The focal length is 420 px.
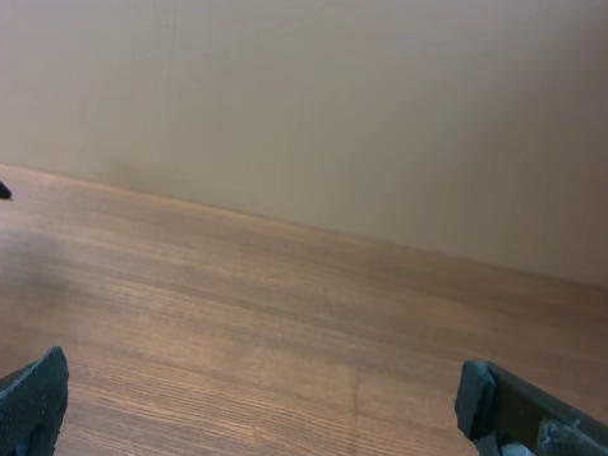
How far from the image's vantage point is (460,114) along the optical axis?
0.57 metres

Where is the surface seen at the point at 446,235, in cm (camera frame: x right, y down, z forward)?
(21.2, 1.1, 63.9)

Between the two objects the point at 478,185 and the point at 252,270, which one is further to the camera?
the point at 478,185

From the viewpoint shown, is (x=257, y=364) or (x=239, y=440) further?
(x=257, y=364)

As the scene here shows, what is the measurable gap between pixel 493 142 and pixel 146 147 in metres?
0.49

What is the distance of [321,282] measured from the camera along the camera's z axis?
0.50m

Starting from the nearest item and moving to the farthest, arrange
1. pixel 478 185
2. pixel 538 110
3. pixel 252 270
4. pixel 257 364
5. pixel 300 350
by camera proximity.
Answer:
pixel 257 364 → pixel 300 350 → pixel 252 270 → pixel 538 110 → pixel 478 185

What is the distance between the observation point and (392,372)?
384mm

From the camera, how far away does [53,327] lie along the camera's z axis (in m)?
0.34

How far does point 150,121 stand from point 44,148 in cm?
18.2

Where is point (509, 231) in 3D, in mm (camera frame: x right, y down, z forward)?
(299, 6, 633)

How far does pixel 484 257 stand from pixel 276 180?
0.34 m

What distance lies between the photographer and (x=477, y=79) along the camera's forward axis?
21.55 inches

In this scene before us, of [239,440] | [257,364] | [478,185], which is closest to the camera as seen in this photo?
[239,440]

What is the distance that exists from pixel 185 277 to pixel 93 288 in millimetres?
95

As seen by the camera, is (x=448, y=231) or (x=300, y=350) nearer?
(x=300, y=350)

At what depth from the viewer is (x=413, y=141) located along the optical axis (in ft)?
1.91

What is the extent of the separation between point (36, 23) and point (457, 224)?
2.170ft

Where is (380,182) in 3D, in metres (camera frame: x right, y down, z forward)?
(0.108, -0.066, 0.609)

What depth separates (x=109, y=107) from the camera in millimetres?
579

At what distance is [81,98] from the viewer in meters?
0.57

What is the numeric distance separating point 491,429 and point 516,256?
2.052 feet

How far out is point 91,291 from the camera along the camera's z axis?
0.39 meters
